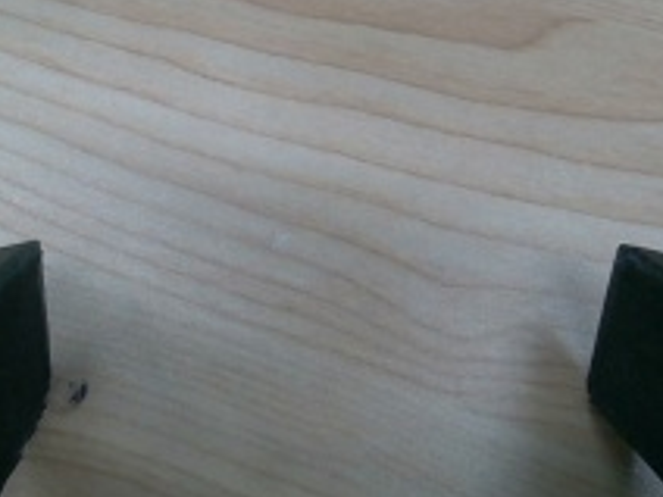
Question: the surface at 114,426 further from lens than the surface at 367,14
Answer: Nope.

Question: Find the distance between the surface at 445,423 and the camera. Tell me briefly.
Answer: Approximately 4.0 inches.

Question: Does the gap between the lens and the surface at 642,454 exceed 6 inches?
Answer: Nope.

Question: depth from camera for the surface at 495,70
Tell me briefly.
Answer: Depth: 5.3 inches.

Question: Find the depth of the surface at 126,348. Tell me briefly.
Answer: Depth: 4.0 inches.

Question: Report the point-to-point distance between the surface at 114,426 and the surface at 495,70. Tell me briefly.
Answer: Just about 3.7 inches.

Question: How far does the surface at 336,189 lie from the point of view of this shot? Tell me briefly.
Answer: Estimated at 4.7 inches.

